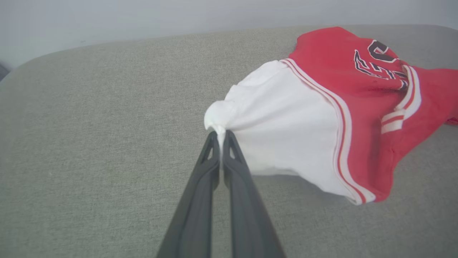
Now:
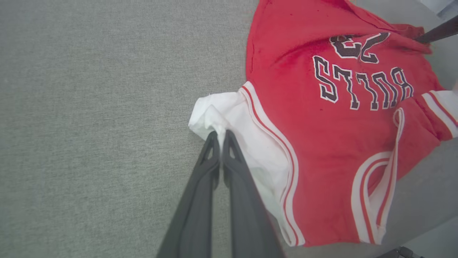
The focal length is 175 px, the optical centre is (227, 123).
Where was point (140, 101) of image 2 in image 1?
[174, 198]
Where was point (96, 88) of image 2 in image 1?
[132, 183]
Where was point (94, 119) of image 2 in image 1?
[129, 220]
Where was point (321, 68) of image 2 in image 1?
moved
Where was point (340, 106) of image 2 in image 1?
moved
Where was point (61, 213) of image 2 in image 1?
out of view
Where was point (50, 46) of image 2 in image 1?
[90, 134]
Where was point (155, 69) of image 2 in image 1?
[188, 158]
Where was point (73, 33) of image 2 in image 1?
[112, 119]
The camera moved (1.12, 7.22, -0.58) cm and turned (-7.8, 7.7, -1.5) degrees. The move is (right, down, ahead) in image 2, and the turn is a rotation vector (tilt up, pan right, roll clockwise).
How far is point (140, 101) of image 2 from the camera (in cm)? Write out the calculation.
In image 1: (174, 198)
Lens distortion: small
Corrected for the turn = (174, 198) rotated by (7.8, -7.7, 1.5) degrees = (149, 173)
Parallax in y = 173 − 101 = 72 px
Pixels from centre = 173 − 123 = 50 px
Depth = (focal length × move down − pixels from centre × move ahead) ÷ parallax = (175 × 7.22 − 50 × (-0.58)) ÷ 72 = (1263.5 − (-29)) ÷ 72 = 1292.5 ÷ 72 = 18.0 cm
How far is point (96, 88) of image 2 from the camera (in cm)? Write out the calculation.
In image 1: (132, 183)
Lens distortion: small
Corrected for the turn = (132, 183) rotated by (7.8, -7.7, 1.5) degrees = (102, 158)
Parallax in y = 158 − 88 = 70 px
Pixels from centre = 158 − 123 = 35 px
Depth = (focal length × move down − pixels from centre × move ahead) ÷ parallax = (175 × 7.22 − 35 × (-0.58)) ÷ 70 = (1263.5 − (-20.3)) ÷ 70 = 1283.8 ÷ 70 = 18.3 cm
